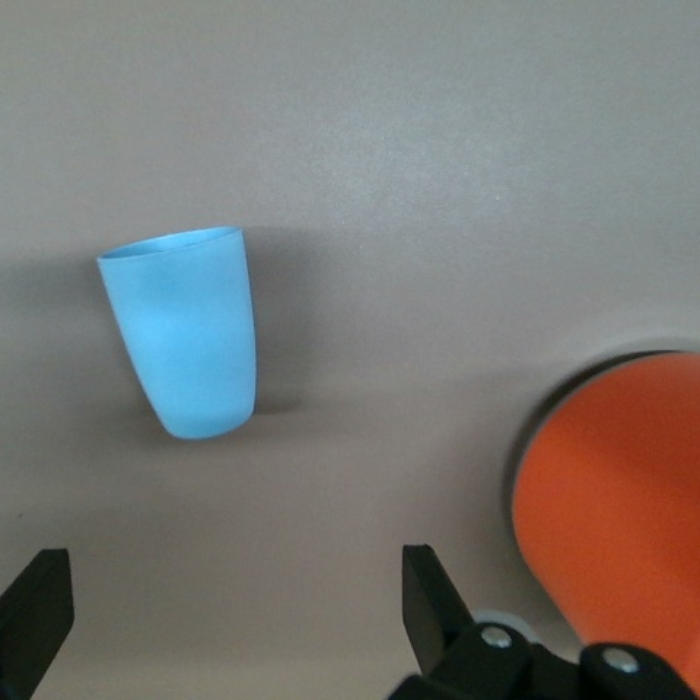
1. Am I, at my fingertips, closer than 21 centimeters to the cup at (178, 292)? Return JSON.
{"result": true}
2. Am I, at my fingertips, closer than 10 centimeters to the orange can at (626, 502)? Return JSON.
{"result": false}
